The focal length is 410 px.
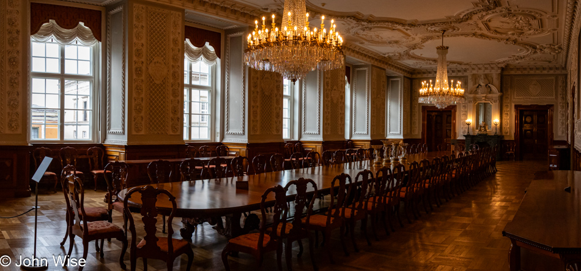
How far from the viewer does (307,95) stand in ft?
39.0

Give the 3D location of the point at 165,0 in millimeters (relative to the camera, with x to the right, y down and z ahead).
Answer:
(-2295, -2463, 7590)

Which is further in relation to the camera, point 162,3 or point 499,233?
point 162,3

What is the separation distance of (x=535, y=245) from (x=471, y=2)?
296 inches

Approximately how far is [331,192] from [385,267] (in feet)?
2.58

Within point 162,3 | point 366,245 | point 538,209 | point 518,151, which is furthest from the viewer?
point 518,151

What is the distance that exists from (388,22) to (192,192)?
754 centimetres

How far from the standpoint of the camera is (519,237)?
206 centimetres

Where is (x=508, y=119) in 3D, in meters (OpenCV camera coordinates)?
(8.61, -0.62, 16.34)

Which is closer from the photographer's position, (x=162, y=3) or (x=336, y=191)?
(x=336, y=191)

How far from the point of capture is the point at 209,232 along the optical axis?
4.63 m

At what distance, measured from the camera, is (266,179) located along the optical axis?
15.7 feet

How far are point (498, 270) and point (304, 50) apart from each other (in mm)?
3451

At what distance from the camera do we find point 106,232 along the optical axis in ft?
11.1

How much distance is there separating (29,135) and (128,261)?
479 cm

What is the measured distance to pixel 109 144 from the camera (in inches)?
302

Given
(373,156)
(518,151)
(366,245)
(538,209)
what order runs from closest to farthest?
(538,209) < (366,245) < (373,156) < (518,151)

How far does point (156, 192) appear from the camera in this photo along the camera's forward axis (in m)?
2.86

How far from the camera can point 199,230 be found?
4699 millimetres

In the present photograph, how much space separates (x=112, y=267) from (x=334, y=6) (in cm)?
696

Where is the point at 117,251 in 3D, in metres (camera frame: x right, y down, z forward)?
(-1.62, 1.08, 3.88)

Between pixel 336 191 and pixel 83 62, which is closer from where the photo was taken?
pixel 336 191

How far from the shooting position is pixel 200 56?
30.8ft
